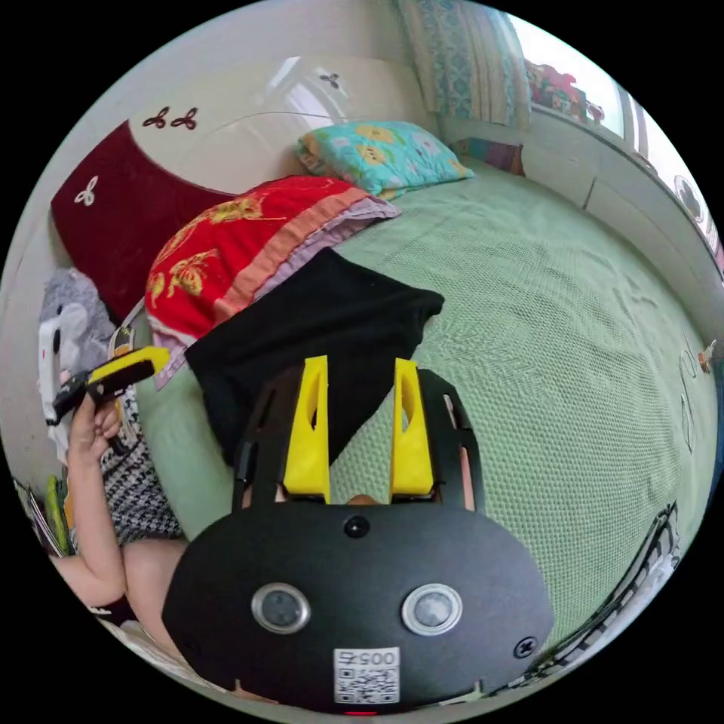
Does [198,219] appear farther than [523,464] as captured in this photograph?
Yes

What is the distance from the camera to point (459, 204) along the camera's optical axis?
400 millimetres

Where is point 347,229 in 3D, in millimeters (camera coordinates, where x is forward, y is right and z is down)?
(359, -32, -266)

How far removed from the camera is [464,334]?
22.5 centimetres

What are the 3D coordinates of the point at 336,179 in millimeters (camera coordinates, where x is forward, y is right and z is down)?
(365, -62, -421)

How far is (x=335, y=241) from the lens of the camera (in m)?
0.362

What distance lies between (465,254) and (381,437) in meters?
0.317

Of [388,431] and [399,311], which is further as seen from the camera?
[399,311]

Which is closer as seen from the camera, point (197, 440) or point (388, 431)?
point (388, 431)

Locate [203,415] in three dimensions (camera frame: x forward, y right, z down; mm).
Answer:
(237, -221, 66)

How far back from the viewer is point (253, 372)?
8.74 inches

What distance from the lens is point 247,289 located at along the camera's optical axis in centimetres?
30.3

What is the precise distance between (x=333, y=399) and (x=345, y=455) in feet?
0.178

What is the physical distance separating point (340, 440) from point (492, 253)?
14.81 inches

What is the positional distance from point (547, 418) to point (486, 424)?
0.239ft

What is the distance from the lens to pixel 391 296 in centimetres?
24.8

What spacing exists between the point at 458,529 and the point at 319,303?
258mm

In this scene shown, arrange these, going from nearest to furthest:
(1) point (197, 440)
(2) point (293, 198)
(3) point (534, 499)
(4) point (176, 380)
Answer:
1. (3) point (534, 499)
2. (1) point (197, 440)
3. (4) point (176, 380)
4. (2) point (293, 198)

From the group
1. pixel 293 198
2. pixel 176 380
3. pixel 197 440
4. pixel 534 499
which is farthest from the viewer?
pixel 293 198

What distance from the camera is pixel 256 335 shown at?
241 millimetres

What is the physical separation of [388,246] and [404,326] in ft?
0.655

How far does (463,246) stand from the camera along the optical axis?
1.029ft

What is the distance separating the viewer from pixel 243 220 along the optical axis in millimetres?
288
